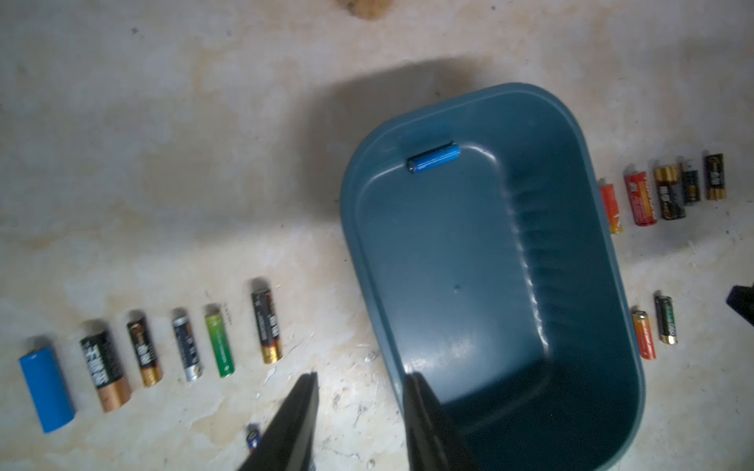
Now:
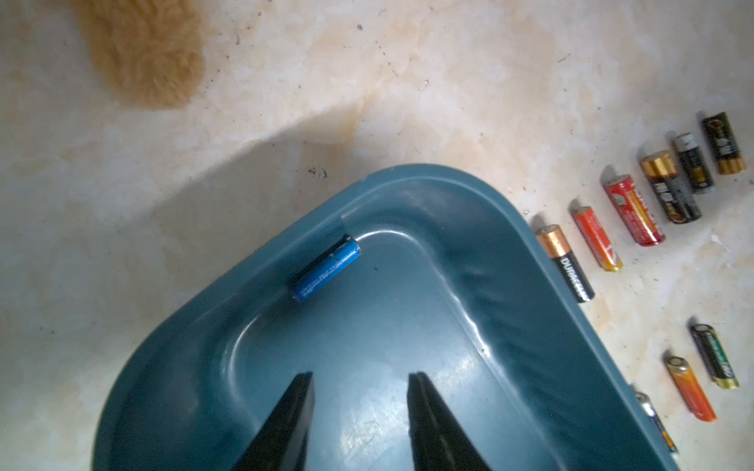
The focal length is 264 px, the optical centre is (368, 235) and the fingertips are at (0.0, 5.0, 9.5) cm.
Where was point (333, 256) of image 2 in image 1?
[443, 151]
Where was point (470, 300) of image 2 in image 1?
[519, 214]
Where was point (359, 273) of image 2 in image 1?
[452, 172]
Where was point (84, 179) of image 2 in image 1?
[298, 46]
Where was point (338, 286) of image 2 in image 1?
[436, 176]
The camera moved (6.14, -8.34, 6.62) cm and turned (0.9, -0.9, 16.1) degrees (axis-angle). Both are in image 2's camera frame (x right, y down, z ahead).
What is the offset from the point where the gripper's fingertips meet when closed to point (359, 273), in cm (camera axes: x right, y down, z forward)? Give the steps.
In image 1: (452, 172)
Lens distortion: small
Without the rotation = (452, 172) rotated by (-0.9, 0.9, -16.1) degrees = (436, 155)
Disparity in y = 155 − 273 = -118 px
Pixels from centre = 155 − 235 = -80 px
Depth = (focal length × move down − pixels from centre × move ahead) ÷ disparity = (264 × (-8.34) − (-80) × 6.62) ÷ (-118) = (-2201.76 − (-529.6)) ÷ (-118) = -1672.16 ÷ (-118) = 14.2 cm
Right of the camera = (x − centre x) × depth ÷ focal length = (359 − 368) × 14.2 ÷ 264 = -0.5 cm
Down from the camera = (y − centre y) × depth ÷ focal length = (273 − 235) × 14.2 ÷ 264 = 2.0 cm
From the fingertips = (right, down, depth) − fingertips = (-0.5, 2.0, 14.2) − (0.0, 5.0, 9.5) = (-0.5, -3.0, 4.7) cm
Would the fingertips close on that exact spot? no
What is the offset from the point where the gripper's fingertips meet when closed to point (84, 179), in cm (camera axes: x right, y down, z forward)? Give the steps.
In image 1: (298, 46)
Lens distortion: small
Without the rotation = (298, 46) rotated by (-0.9, 0.9, -16.1) degrees = (255, 79)
Disparity in x = 255 − 84 = 171 px
Pixels from centre = 255 − 368 = -113 px
Depth = (focal length × move right − pixels from centre × move ahead) ÷ disparity = (264 × 6.14 − (-113) × 6.62) ÷ 171 = (1620.96 − (-748.06)) ÷ 171 = 2369.02 ÷ 171 = 13.9 cm
Right of the camera ≈ -15.0 cm
Down from the camera ≈ -2.8 cm
From the fingertips = (right, down, depth) − fingertips = (-15.0, -2.8, 13.9) − (0.0, 5.0, 9.5) = (-15.0, -7.8, 4.4) cm
Would the fingertips close on that exact spot? no
